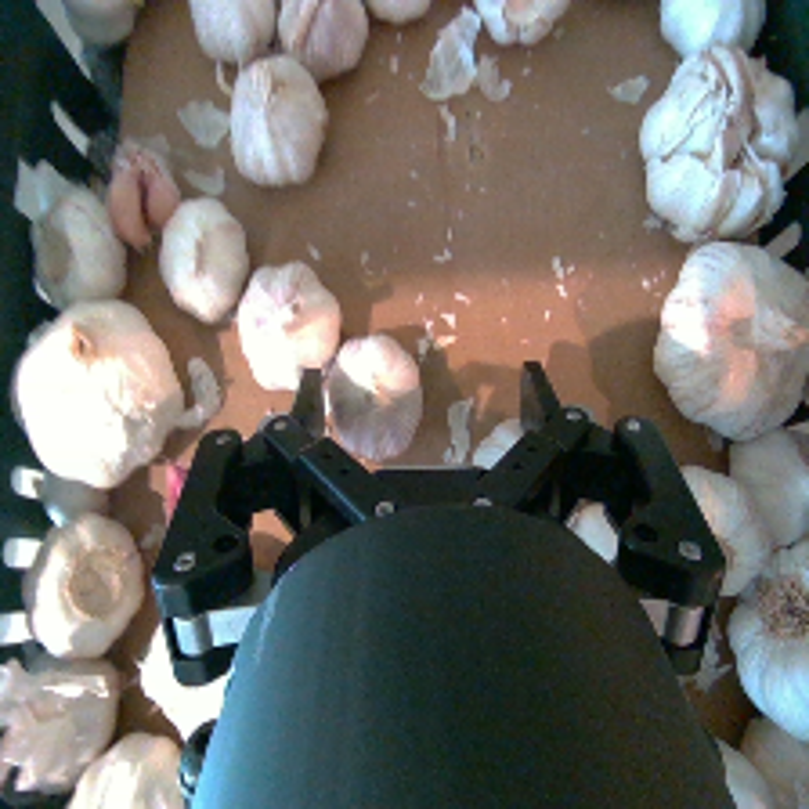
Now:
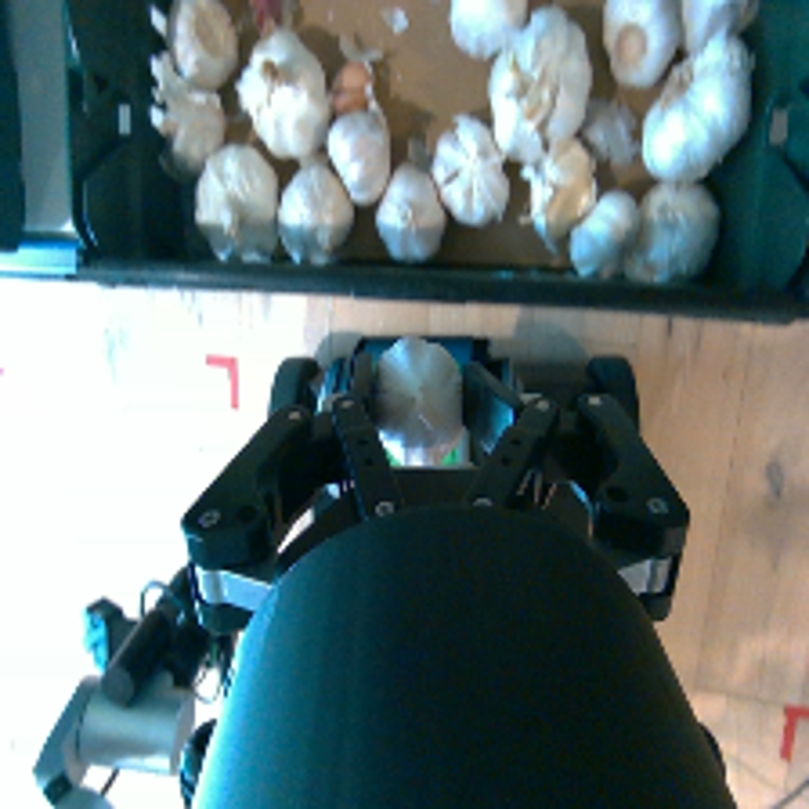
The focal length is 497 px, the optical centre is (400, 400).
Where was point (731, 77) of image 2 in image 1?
out of view
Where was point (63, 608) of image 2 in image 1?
out of view
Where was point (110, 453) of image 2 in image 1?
out of view
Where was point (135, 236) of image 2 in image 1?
out of view
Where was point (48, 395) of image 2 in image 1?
out of view
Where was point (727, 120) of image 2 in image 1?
out of view
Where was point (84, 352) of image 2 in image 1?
out of view
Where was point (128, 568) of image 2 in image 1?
out of view
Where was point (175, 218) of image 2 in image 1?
out of view
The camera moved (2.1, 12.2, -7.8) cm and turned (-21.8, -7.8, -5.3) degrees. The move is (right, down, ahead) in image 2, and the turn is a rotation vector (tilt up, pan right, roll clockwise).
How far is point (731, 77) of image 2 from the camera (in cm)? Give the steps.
In image 1: out of view, so can't triangulate
Depth by eye ≈ 22.8 cm
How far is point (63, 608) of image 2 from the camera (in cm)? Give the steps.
In image 1: out of view, so can't triangulate
Depth by eye ≈ 97.3 cm
